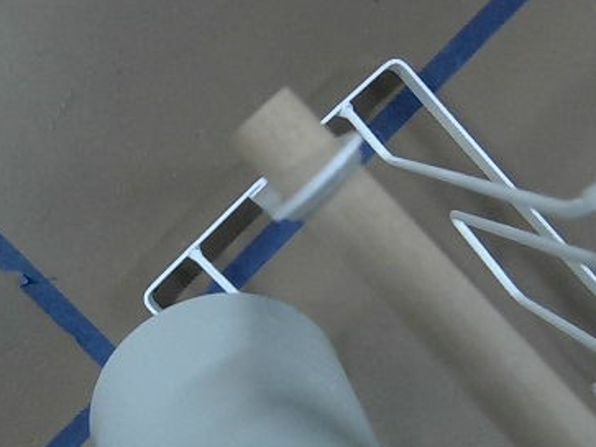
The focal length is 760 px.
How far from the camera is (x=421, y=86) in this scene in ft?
0.966

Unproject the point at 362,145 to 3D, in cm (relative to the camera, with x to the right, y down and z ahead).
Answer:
(2.4, -3.0, 29.9)

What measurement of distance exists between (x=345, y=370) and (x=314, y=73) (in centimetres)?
11.6

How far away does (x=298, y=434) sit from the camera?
6.19 inches

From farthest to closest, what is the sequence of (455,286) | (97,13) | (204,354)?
1. (97,13)
2. (204,354)
3. (455,286)

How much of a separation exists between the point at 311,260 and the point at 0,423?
140 mm

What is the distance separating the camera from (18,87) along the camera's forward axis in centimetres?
28.9

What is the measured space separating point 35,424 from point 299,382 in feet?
0.534

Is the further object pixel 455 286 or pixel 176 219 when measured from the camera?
pixel 176 219

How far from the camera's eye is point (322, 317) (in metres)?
0.301

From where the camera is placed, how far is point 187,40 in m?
0.294

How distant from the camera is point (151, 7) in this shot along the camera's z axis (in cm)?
29.2

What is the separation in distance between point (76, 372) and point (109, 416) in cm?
10.7

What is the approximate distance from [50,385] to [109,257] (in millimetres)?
57

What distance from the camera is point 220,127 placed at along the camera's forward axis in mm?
296

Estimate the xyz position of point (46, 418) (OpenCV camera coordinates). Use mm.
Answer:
(-100, 78, 294)

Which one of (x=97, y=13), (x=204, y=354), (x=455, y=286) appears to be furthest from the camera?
(x=97, y=13)

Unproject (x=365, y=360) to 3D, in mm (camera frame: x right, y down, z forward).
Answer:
(26, 54, 303)

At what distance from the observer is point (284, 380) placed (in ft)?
0.577

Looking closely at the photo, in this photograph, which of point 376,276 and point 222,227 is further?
point 222,227

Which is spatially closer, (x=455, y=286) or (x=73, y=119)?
(x=455, y=286)

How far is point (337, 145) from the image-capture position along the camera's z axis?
125 millimetres

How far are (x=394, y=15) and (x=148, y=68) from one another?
9.6 centimetres
